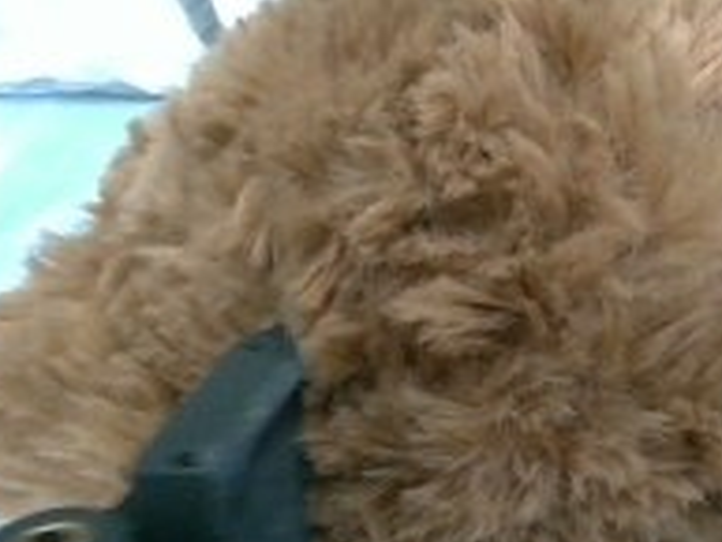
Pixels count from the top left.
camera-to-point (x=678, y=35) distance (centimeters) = 8.5
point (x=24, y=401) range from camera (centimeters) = 10.7
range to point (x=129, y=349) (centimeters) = 10.3
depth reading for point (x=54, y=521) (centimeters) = 6.7
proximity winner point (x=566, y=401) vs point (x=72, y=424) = point (x=566, y=401)
